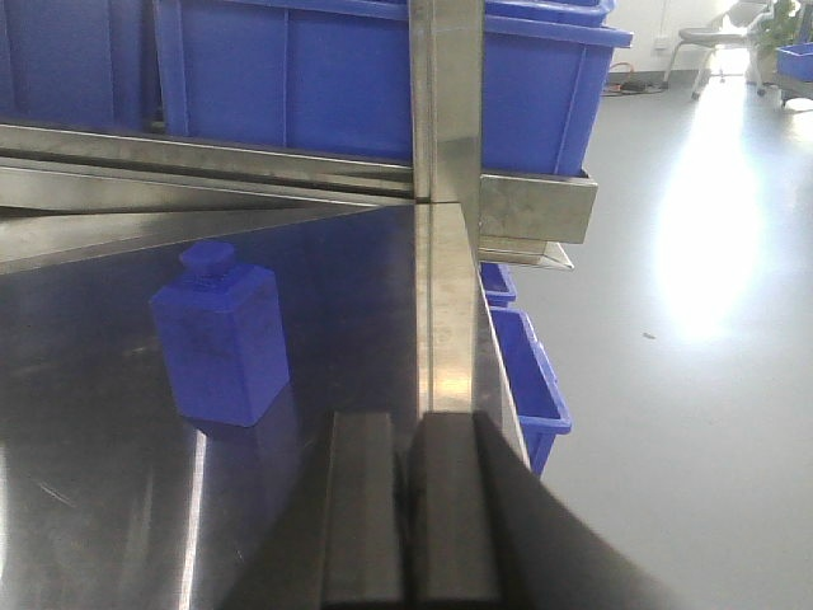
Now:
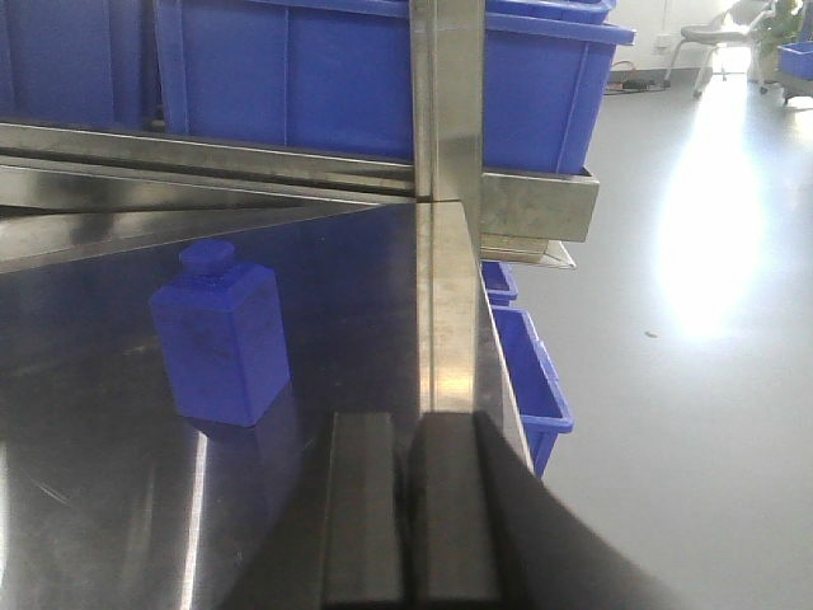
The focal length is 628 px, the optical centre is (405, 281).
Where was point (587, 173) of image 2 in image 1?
[585, 175]
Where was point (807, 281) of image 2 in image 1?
[805, 282]
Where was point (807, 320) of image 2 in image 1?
[805, 322]
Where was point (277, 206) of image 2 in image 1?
[276, 207]
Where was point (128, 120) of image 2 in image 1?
[128, 121]
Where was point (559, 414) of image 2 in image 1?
[557, 415]
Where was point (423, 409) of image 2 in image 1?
[422, 410]
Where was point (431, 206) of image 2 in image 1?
[430, 207]
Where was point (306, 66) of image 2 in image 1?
[306, 68]
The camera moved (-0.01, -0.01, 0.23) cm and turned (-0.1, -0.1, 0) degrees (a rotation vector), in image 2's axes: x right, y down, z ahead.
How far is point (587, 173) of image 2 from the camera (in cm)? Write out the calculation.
In image 1: (585, 175)
Lens distortion: small
Corrected for the turn = (585, 175) rotated by (0.1, 0.1, 0) degrees = (586, 174)
Shift in x = 586 - 587 = -1 px, too small to triangulate
Depth by eye: about 67.5 cm
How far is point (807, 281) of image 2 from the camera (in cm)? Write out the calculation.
In image 1: (805, 282)
Lens distortion: small
Corrected for the turn = (805, 282) rotated by (0.1, 0.1, 0) degrees = (807, 281)
Shift in x = 807 - 807 = 0 px, too small to triangulate
Depth by eye: about 196.8 cm
